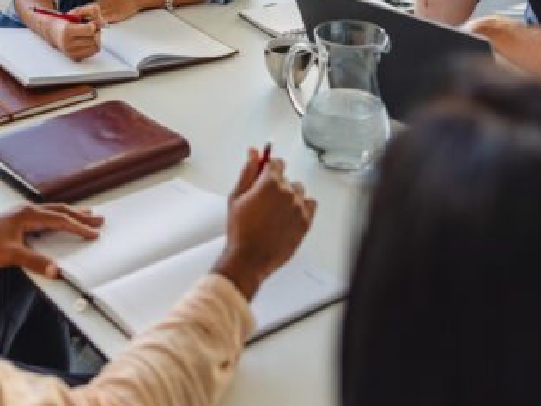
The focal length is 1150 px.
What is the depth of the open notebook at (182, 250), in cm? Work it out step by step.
Endpoints: (37, 240), (341, 291)
Real size ≈ 36.9 cm
Size in pixels = √((341 − 37)² + (291 − 240)²) = 308 px
Depth = focal length × real size / size in pixels = 1150 × 36.9 / 308 = 137.8 cm
